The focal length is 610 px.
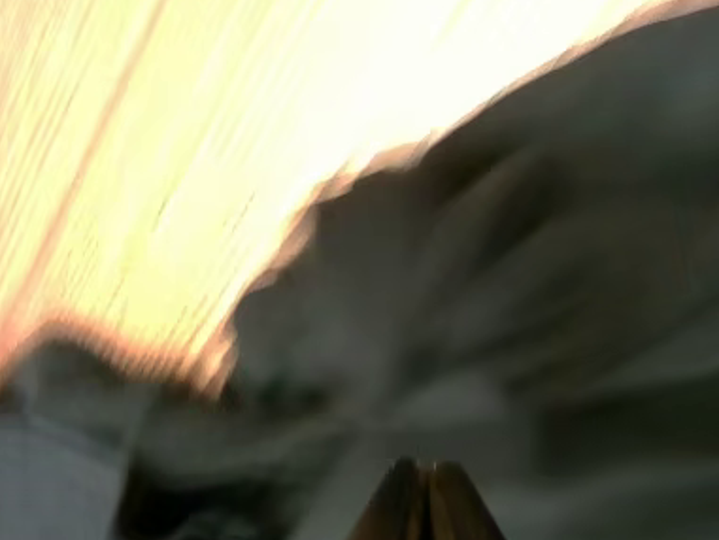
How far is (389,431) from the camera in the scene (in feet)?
0.663

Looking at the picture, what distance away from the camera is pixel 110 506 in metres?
0.261

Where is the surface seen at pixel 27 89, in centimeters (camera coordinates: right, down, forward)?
(-12.6, -6.9, 24.7)

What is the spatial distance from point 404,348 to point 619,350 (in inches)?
2.54

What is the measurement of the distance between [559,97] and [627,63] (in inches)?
0.73

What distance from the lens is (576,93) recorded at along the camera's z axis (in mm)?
155

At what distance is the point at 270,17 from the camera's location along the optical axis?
194 millimetres

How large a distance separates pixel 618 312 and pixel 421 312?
57 mm

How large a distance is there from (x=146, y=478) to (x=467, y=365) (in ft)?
0.465

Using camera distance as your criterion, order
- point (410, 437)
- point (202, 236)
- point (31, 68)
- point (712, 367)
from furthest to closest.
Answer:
point (31, 68) > point (202, 236) > point (410, 437) > point (712, 367)

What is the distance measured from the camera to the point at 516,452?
0.604ft

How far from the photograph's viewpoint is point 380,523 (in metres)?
0.070

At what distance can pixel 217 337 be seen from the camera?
0.226 meters

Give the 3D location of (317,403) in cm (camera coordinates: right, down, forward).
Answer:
(-1.3, 4.5, 21.2)

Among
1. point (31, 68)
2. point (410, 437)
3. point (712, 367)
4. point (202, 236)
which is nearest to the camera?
point (712, 367)

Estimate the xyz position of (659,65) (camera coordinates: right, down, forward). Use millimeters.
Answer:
(75, -51, 145)

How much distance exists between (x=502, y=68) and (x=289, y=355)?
116 millimetres

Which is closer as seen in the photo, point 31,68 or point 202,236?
point 202,236

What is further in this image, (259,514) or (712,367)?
(259,514)

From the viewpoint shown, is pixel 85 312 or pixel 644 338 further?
pixel 85 312

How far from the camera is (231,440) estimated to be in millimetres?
230

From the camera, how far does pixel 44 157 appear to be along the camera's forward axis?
25.0 centimetres

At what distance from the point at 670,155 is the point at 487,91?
0.052m
